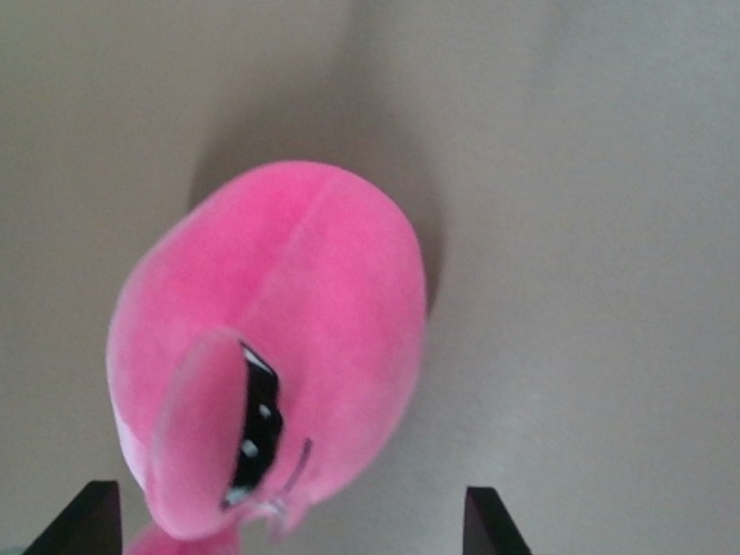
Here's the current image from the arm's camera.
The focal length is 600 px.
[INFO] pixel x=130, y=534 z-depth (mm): 420
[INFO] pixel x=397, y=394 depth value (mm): 248
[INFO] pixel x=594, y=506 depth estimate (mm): 323
